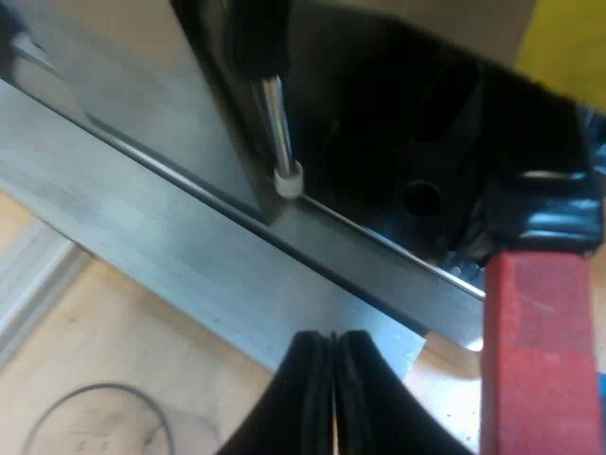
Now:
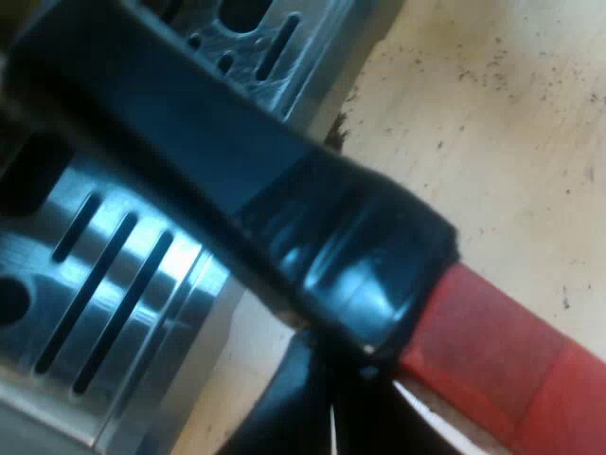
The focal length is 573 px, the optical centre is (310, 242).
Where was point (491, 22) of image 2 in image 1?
out of view
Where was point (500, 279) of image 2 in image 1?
out of view
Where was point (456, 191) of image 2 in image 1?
out of view
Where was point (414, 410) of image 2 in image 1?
on the gripper
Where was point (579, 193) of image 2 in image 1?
out of view
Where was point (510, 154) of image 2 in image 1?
out of view
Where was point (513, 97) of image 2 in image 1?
out of view
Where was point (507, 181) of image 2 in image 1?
out of view
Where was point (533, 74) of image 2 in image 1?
out of view
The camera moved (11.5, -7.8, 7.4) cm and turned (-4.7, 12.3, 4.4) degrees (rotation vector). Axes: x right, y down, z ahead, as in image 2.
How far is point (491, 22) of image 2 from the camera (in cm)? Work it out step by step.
In image 1: out of view, so can't triangulate
Estimated depth ≈ 34.0 cm
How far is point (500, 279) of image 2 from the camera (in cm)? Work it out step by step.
In image 1: out of view, so can't triangulate
Estimated depth ≈ 30.0 cm
